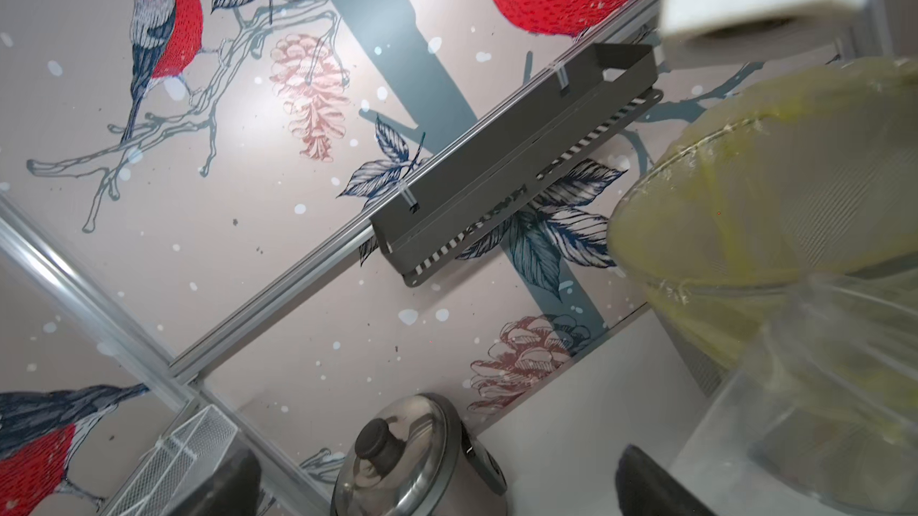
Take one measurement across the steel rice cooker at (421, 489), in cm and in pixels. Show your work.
Actual size ~ 22.6 cm
Edges: (334, 489), (506, 489)
Size in pixels = 506 - 334 = 172 px
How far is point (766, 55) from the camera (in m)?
0.089
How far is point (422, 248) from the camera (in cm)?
44.6
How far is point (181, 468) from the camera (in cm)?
47.5
